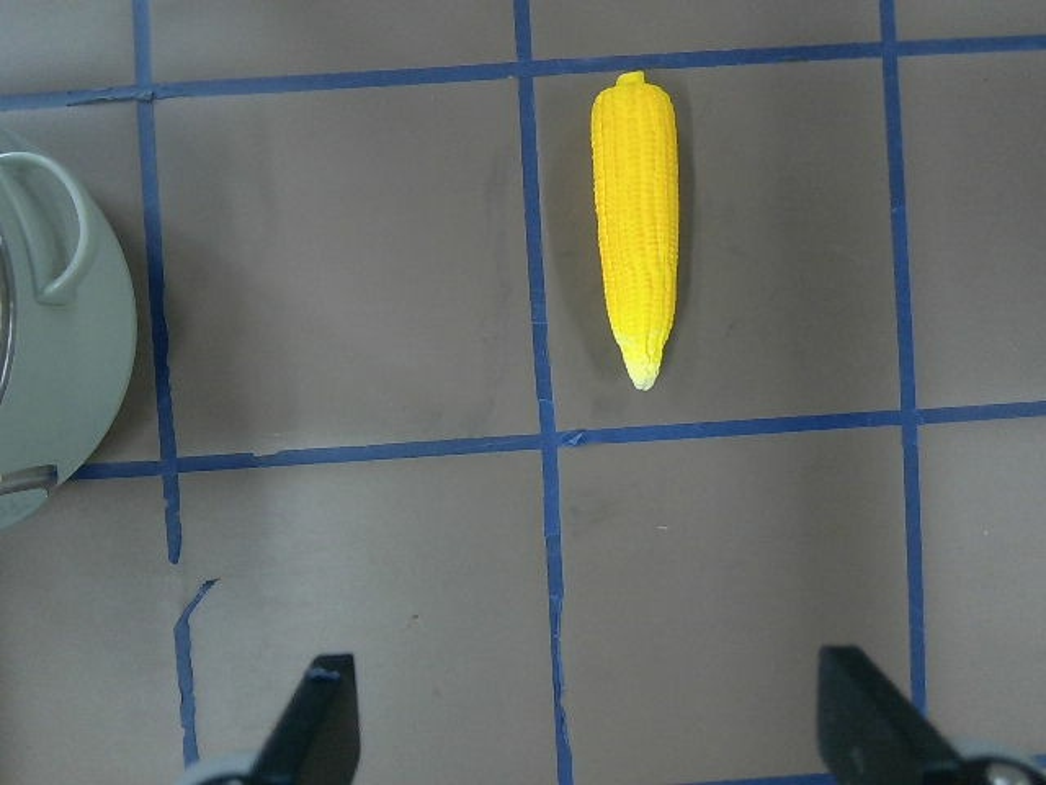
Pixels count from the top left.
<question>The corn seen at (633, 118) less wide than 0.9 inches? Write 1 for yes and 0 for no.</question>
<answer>0</answer>
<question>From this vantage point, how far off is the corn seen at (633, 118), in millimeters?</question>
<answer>442 millimeters</answer>
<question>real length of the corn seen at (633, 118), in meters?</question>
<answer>0.190 meters</answer>
